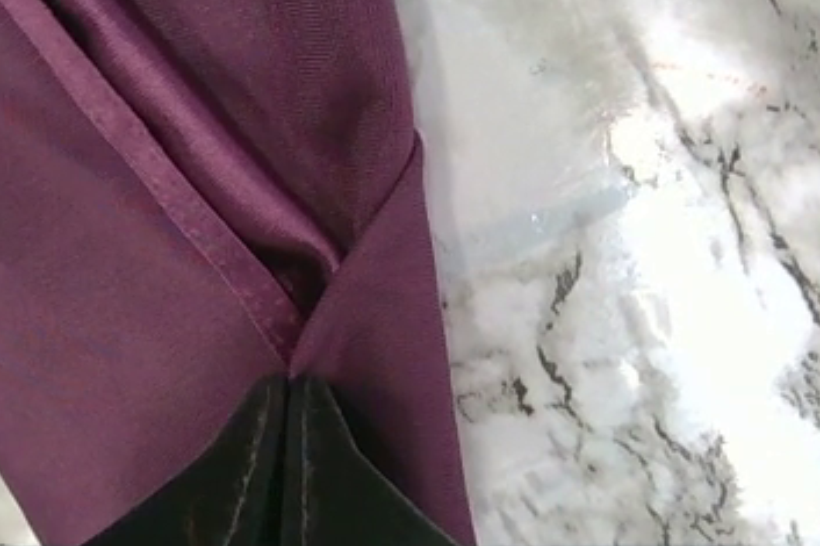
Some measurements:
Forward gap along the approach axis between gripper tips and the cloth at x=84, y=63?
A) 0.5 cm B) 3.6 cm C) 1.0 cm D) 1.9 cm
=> B)
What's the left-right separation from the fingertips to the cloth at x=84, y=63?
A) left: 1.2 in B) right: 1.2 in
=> A)
